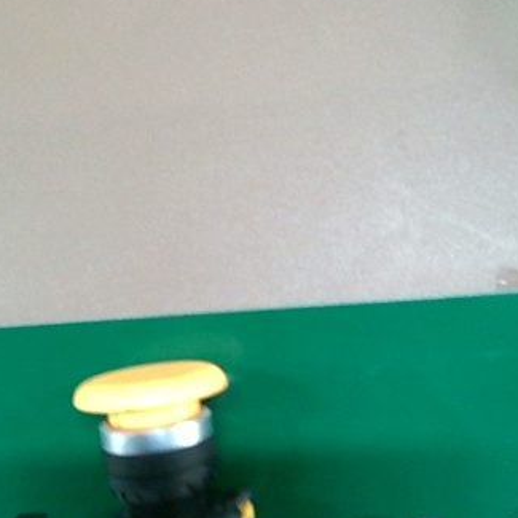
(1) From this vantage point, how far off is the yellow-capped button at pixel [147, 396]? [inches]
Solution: 6.4 inches from the camera.
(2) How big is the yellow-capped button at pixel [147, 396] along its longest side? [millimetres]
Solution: close to 42 millimetres
